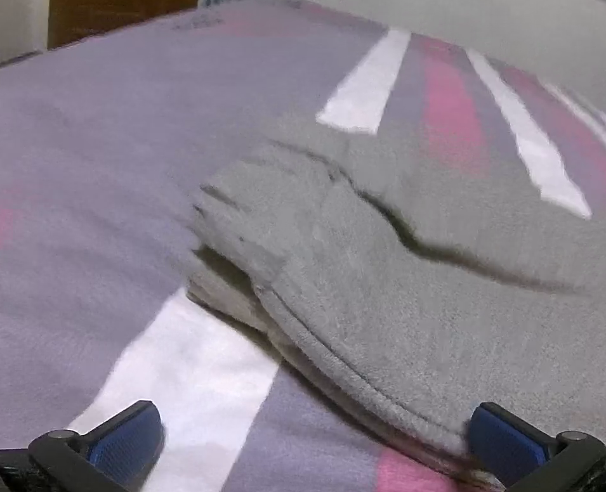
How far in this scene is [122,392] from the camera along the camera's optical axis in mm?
147

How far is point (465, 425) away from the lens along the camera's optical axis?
0.467ft

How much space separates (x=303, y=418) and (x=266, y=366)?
2.6 centimetres

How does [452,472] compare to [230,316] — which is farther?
[230,316]

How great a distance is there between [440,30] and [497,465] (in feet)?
6.551

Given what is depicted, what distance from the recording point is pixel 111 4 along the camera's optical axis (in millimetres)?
1873

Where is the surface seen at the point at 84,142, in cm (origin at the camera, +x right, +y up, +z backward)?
(-14.6, 7.2, -29.0)

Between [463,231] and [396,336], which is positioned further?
[463,231]

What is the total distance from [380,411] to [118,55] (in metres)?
0.474

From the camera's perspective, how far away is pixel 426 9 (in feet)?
5.746

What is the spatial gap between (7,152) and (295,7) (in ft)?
3.136

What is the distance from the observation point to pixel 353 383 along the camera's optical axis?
0.484ft

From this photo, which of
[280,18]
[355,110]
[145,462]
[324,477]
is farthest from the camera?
[280,18]

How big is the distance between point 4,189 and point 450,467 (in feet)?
0.843

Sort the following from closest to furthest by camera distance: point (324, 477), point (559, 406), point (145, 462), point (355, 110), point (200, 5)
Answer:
point (145, 462) < point (324, 477) < point (559, 406) < point (355, 110) < point (200, 5)

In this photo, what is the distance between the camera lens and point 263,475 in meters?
0.133

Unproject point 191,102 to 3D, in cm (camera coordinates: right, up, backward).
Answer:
(-9.3, 12.2, -38.1)

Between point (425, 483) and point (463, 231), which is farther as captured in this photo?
point (463, 231)

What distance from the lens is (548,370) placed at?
182 millimetres

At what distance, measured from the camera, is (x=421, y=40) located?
1.054 metres

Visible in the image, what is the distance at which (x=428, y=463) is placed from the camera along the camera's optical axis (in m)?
0.145

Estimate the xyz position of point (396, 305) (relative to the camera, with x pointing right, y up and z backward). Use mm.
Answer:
(38, -24, -190)

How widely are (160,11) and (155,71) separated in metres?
1.766
